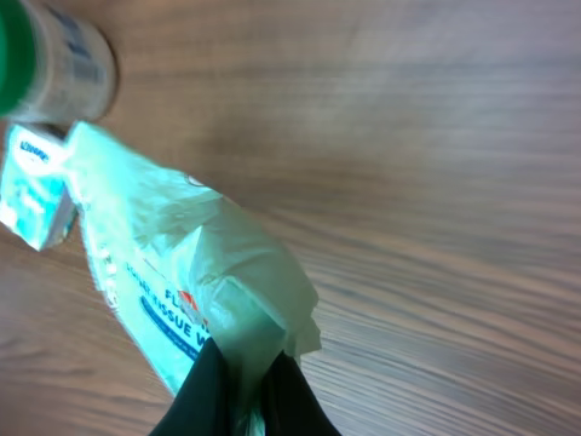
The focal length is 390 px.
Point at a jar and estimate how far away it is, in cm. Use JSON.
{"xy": [12, 61], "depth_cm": 18.5}
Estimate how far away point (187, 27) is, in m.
0.24
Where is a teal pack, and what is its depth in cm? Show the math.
Location: (34, 210)
Edge pixels: (30, 243), (47, 132)
Size in pixels = √((47 - 30)² + (243 - 132)²) = 112 px
Real size ≈ 7.8 cm
Depth = focal length · real size / size in pixels = 390 · 7.8 / 112 = 27.2 cm
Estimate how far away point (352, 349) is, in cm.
23.8
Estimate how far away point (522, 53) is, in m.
0.18
